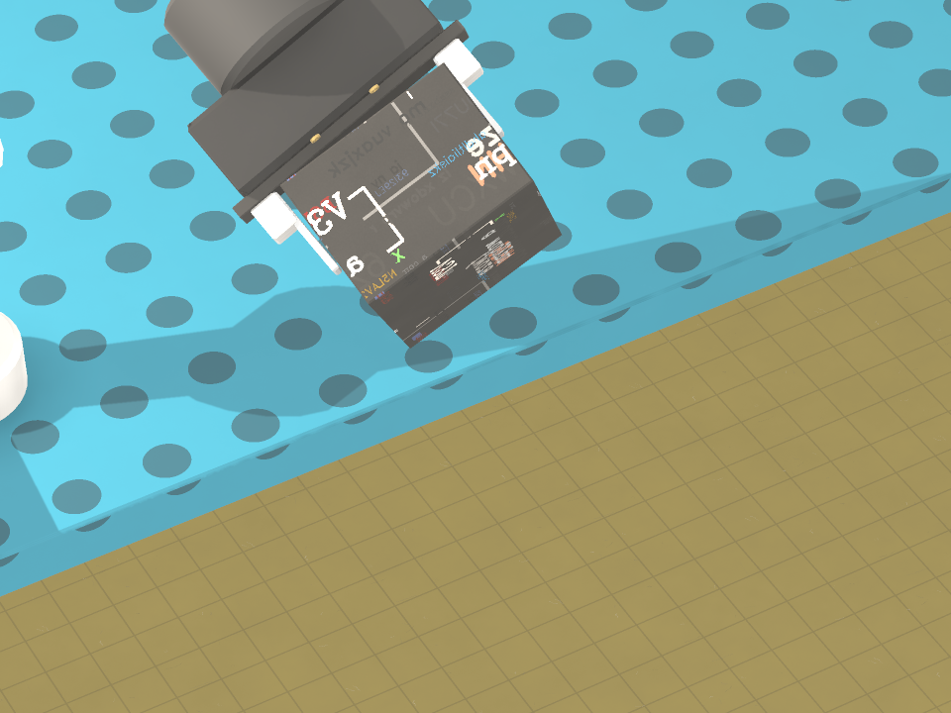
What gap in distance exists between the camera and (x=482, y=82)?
2370 mm

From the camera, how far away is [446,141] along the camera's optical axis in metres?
1.71

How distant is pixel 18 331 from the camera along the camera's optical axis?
217.6 centimetres

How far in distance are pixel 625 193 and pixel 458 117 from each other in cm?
58.8

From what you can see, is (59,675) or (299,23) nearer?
(299,23)

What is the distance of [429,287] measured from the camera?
5.779 ft

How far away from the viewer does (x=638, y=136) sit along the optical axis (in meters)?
2.33

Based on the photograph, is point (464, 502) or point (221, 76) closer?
point (221, 76)

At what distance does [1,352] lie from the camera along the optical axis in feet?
7.08

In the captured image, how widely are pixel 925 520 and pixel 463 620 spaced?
375 mm

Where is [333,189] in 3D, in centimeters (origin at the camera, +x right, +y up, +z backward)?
(-6.0, 7.1, -171.4)

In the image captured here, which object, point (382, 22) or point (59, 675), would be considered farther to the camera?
point (59, 675)

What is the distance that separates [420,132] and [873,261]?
67.27 inches

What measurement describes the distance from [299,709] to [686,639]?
300mm

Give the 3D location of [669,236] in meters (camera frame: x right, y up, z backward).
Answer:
(0.109, 0.068, -2.265)

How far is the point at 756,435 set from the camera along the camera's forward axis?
3235 mm

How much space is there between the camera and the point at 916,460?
3208 millimetres
